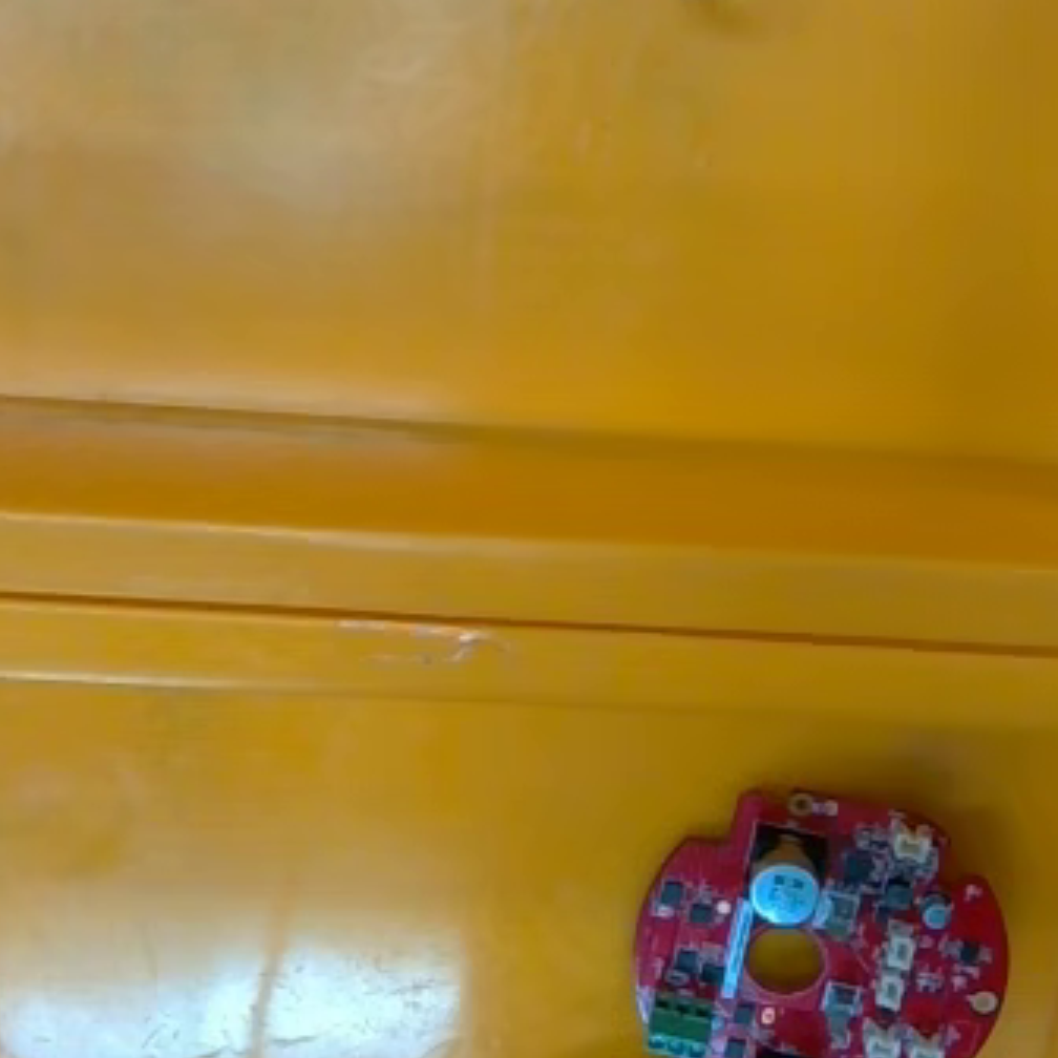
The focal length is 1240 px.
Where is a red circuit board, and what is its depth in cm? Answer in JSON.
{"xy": [889, 924], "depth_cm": 29.7}
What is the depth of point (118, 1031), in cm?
30.8
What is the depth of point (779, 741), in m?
0.294
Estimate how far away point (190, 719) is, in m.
0.285
